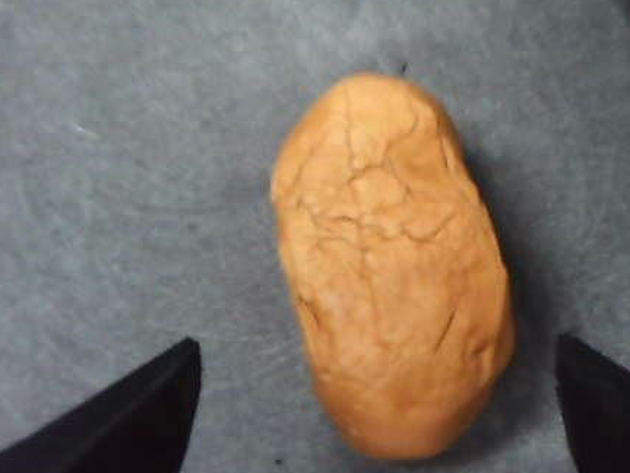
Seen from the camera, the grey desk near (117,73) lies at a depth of 0.21 metres.
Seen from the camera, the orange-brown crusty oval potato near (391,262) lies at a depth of 0.14 metres.
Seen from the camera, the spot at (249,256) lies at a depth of 0.19 metres.
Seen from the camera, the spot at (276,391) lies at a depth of 0.18 metres.
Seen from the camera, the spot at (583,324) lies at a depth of 0.17 metres.
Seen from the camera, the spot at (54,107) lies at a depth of 0.21 metres.
